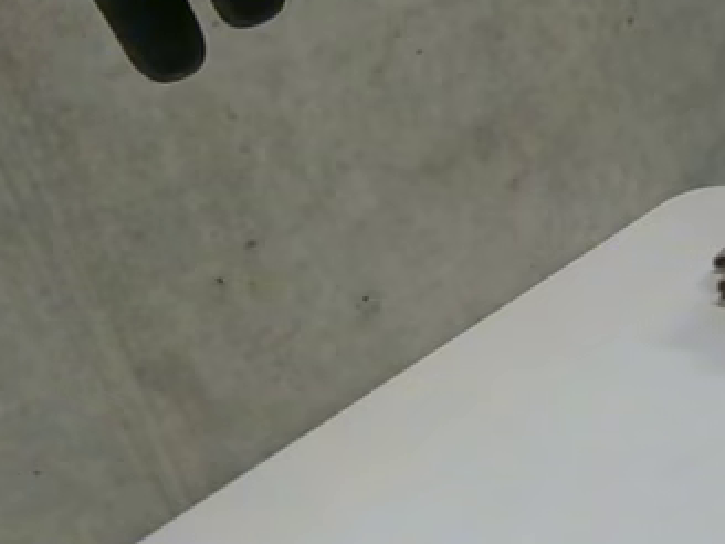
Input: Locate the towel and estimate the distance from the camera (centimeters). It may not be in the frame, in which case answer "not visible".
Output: not visible
Input: Find the counter and give the pixel. It may not be in the frame, in which case answer "not visible".
Output: column 478, row 527
